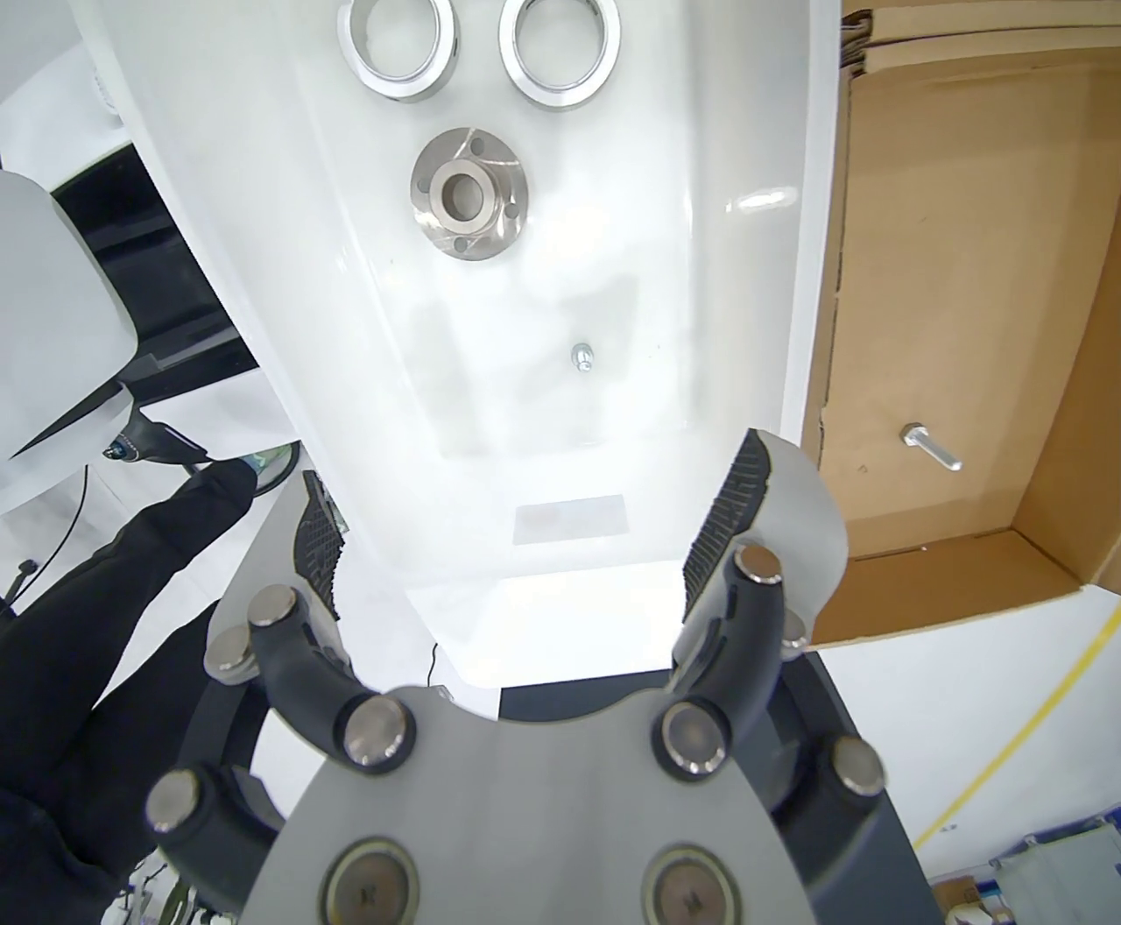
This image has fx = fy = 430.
Operator: narrower than 3cm, the flange at (489, 224)?
Robot: no
Operator: How far into the scene is the small screw at (584, 355), counting from the camera in cm? Tell me briefly.
Robot: The camera is separated from the small screw at (584, 355) by 23.9cm.
Operator: What distance separates the open box at (919, 264) from the camera in cm? Tell me briefly.
Robot: From the lens, the open box at (919, 264) is about 20.9cm away.
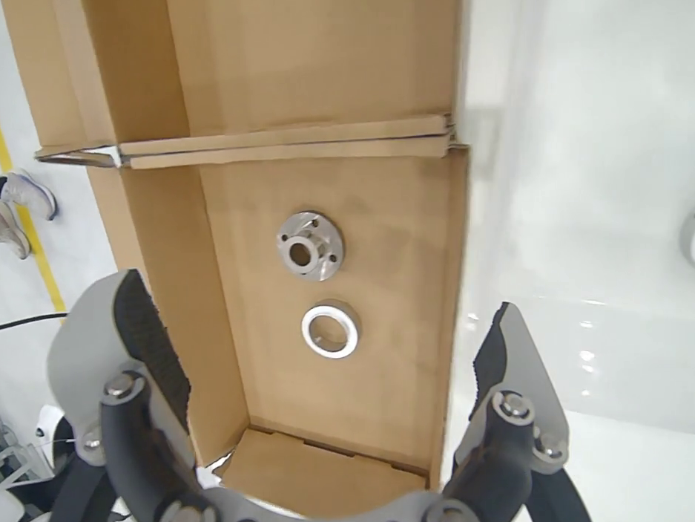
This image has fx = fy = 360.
Operator: How far into the scene is the flange at (310, 246), counting from the camera in cm? Tell me briefly.
Robot: The camera is separated from the flange at (310, 246) by 25.7cm.
